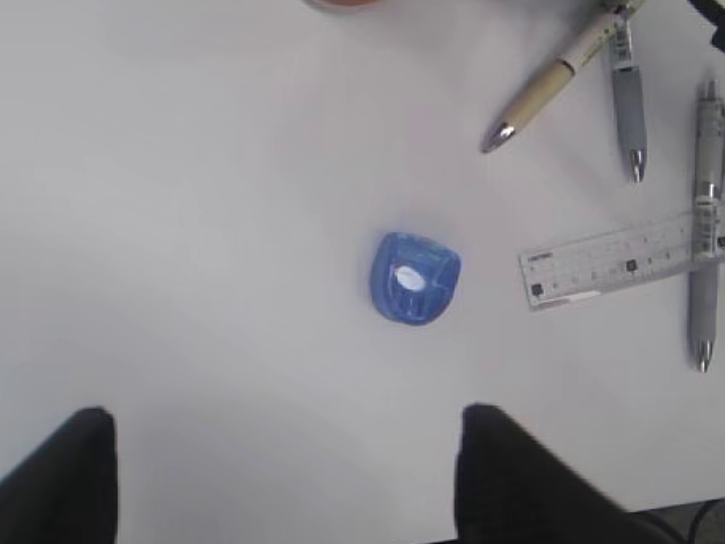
**Question:** If a horizontal line swept up the image from its bottom edge, which would it touch first, the grey pen at 713,123 or the blue pencil sharpener at 412,282?
**Answer:** the blue pencil sharpener

**Question:** From the camera's view, would pushing the grey pen at 713,123 on its right side make it slide toward the blue pencil sharpener at 412,282?
**Answer:** yes

**Question:** If the right half of the photo were blacked out, could you still see the grey pen at 713,123?
**Answer:** no

**Question:** Compared with the grey pen at 713,123, does the blue pencil sharpener at 412,282 have more room between it and the photo's bottom edge?
**Answer:** no

